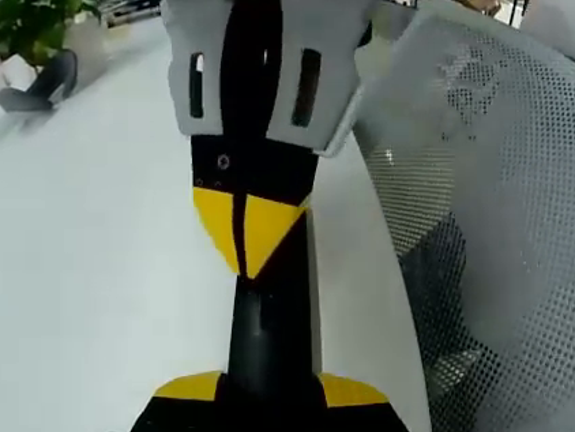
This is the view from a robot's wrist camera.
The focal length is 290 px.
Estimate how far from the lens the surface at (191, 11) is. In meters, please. Around 0.085 meters.
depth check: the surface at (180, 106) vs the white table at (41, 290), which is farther The white table at (41, 290).
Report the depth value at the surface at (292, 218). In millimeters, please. Around 111 millimeters.
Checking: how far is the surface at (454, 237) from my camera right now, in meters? Around 0.194 meters.
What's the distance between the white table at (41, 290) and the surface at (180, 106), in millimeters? Around 159 millimeters.
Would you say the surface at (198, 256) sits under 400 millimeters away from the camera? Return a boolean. True
